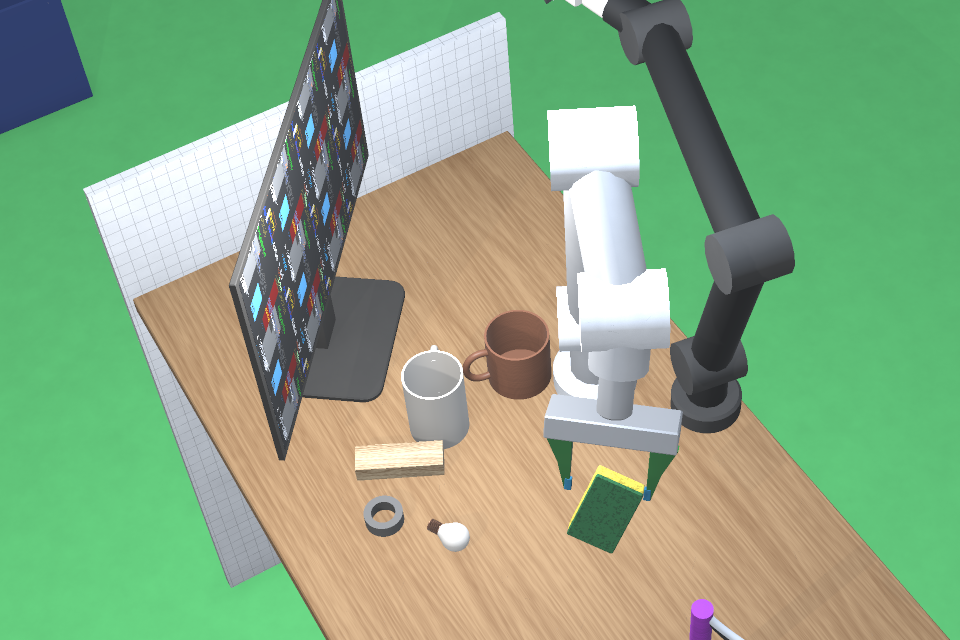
Operator: Tell me if the monitor seen at (311, 248) is farther away than the surface at (94, 373).
Robot: no
Operator: Give me the difference in range between the surface at (163, 453) and the bulb seen at (450, 534), the first being farther. [meters] Just the number.
Robot: 1.19
Operator: Has the surface at (705, 97) got more than 3.1 m of space between it and the camera?
Robot: no
